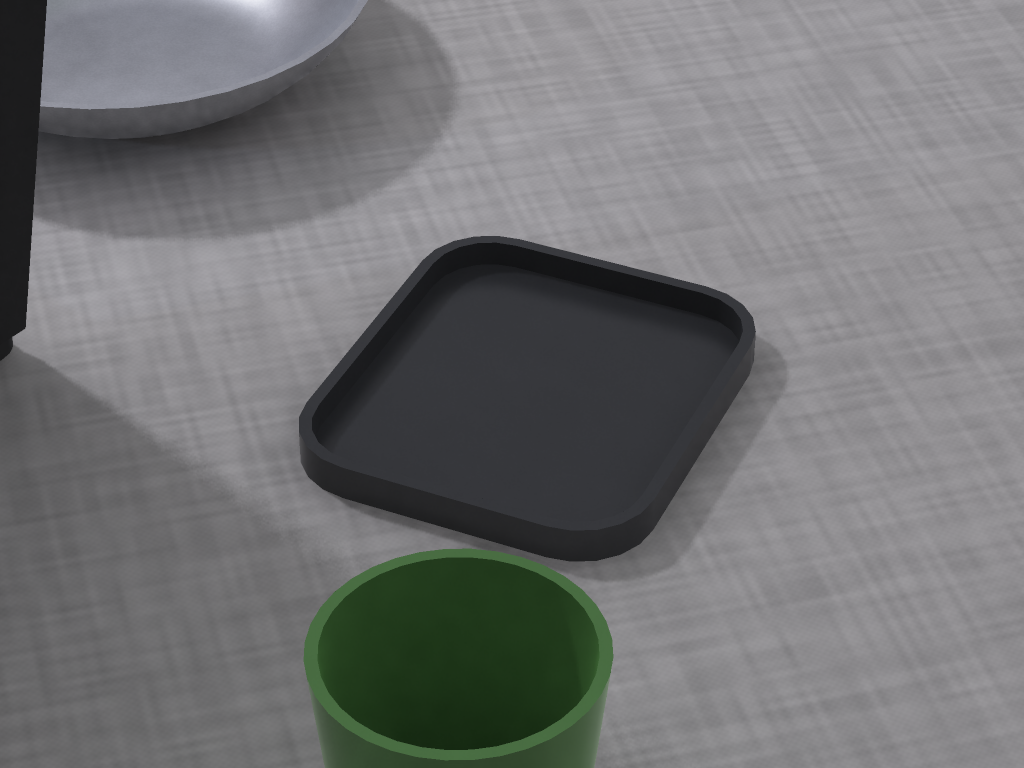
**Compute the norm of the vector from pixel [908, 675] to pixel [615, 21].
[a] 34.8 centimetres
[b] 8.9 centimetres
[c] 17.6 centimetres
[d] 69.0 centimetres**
a

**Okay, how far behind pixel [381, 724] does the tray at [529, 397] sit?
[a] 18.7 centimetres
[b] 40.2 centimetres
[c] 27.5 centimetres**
a

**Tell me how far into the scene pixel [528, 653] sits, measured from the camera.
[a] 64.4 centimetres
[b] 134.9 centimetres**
a

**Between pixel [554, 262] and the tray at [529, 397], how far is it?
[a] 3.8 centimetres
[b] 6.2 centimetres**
b

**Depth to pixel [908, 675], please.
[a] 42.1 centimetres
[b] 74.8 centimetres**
b

